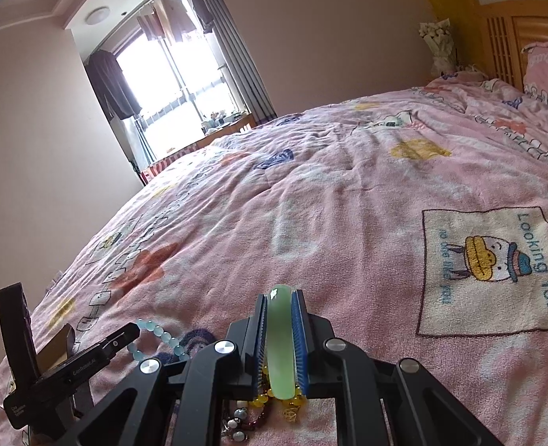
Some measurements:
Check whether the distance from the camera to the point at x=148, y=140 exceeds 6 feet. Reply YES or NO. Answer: YES
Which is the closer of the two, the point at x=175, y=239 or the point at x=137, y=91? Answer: the point at x=175, y=239
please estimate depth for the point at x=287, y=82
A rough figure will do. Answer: ~5 feet
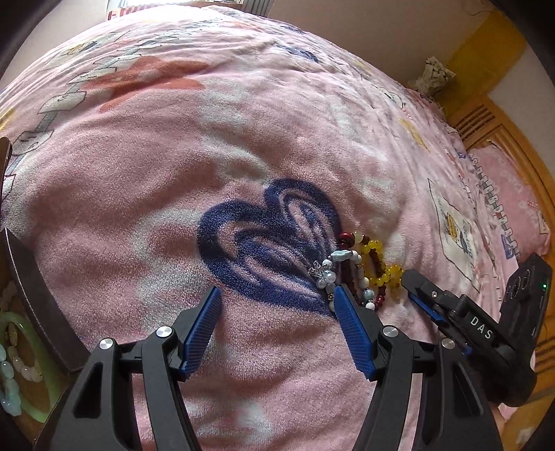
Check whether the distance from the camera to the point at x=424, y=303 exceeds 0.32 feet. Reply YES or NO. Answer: YES
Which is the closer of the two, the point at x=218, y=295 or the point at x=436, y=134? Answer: the point at x=218, y=295
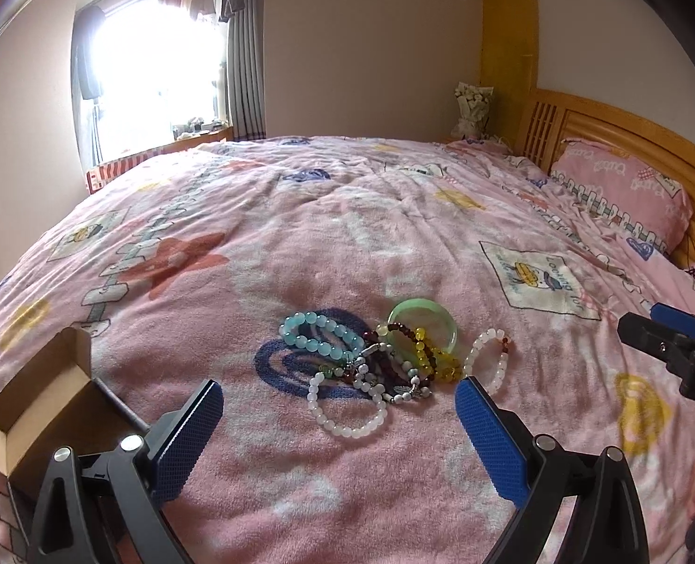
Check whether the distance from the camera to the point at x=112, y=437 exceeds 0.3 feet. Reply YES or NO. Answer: YES
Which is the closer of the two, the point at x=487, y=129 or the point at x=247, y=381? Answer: the point at x=247, y=381
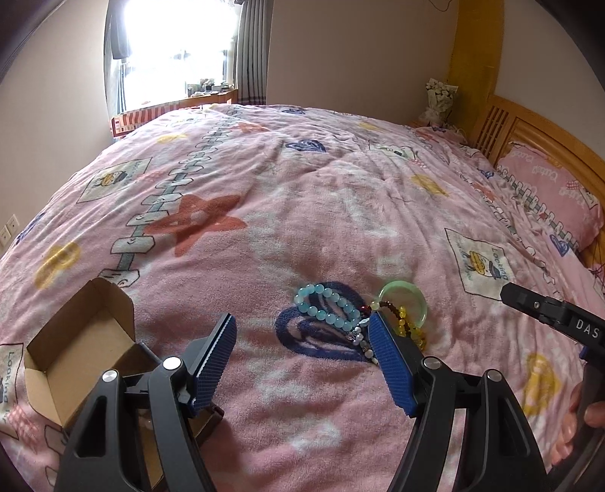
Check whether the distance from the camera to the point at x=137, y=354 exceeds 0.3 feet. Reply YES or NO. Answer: YES
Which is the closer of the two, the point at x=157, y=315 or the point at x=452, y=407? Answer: the point at x=452, y=407
